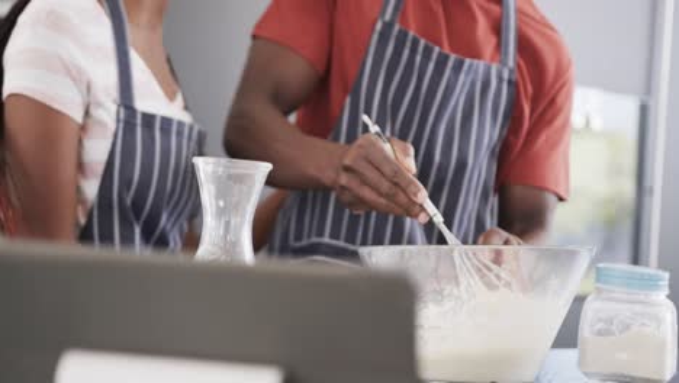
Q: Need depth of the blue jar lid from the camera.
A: about 163 centimeters
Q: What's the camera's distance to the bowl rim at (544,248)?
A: about 158 centimeters
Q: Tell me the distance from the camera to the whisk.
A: about 156 centimeters
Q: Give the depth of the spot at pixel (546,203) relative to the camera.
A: about 226 centimeters
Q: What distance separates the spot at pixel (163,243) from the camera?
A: about 222 centimeters
